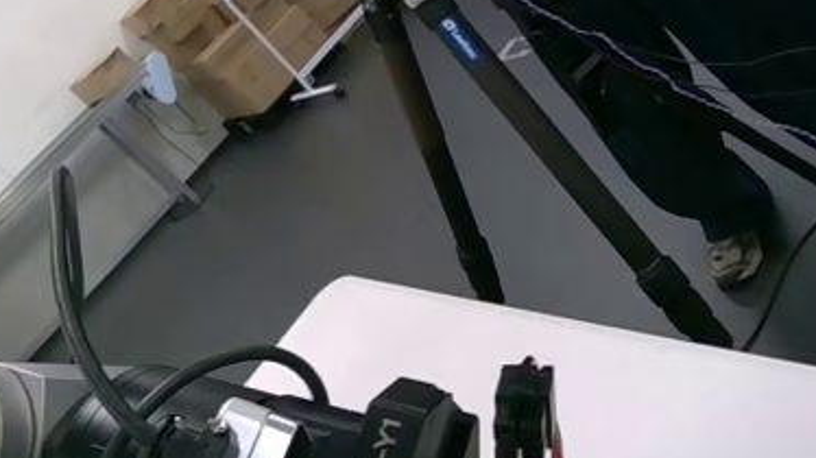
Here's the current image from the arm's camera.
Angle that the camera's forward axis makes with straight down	67°
